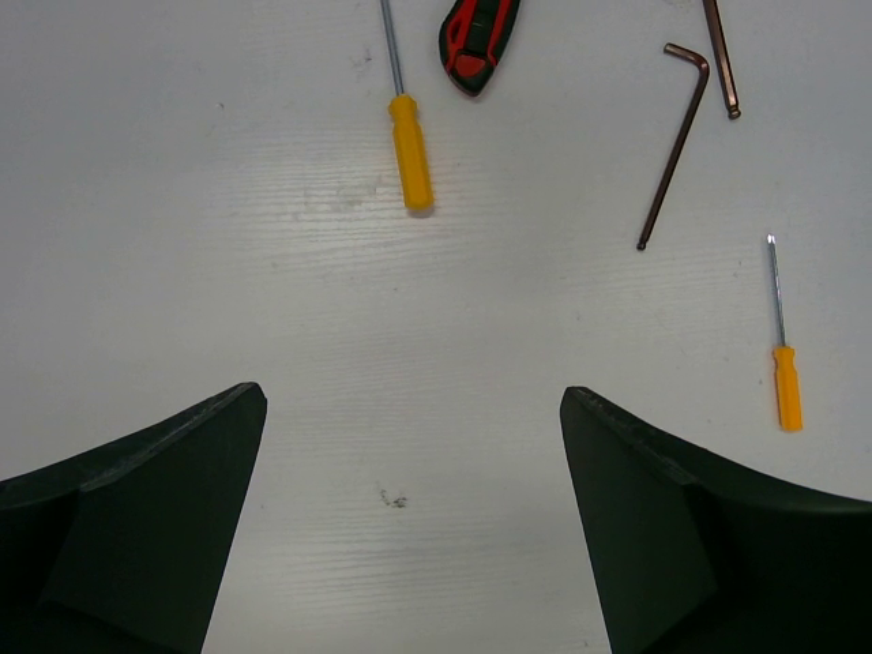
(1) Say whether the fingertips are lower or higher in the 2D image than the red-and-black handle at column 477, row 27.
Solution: lower
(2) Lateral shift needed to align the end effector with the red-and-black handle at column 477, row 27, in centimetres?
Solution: right 3.2 cm
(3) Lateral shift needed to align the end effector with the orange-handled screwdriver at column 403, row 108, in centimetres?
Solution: left 1.2 cm
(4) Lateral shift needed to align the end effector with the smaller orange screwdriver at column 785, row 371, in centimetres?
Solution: right 21.7 cm
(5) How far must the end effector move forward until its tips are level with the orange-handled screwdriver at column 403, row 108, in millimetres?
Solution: approx. 221 mm
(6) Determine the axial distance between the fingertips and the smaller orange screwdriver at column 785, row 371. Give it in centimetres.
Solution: approx. 10.3 cm
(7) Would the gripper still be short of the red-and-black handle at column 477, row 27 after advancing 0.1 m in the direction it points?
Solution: yes
